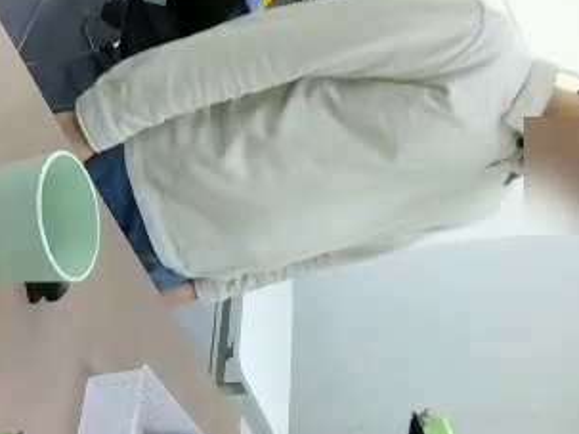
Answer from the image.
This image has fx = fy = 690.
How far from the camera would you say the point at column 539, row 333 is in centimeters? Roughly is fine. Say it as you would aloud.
two hundred ninety-one centimetres
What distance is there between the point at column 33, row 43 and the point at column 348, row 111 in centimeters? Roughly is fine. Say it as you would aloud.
one hundred ninety-seven centimetres
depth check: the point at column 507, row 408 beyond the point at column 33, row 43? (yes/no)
yes
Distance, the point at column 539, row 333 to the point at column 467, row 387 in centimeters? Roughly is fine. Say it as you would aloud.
fifty-two centimetres
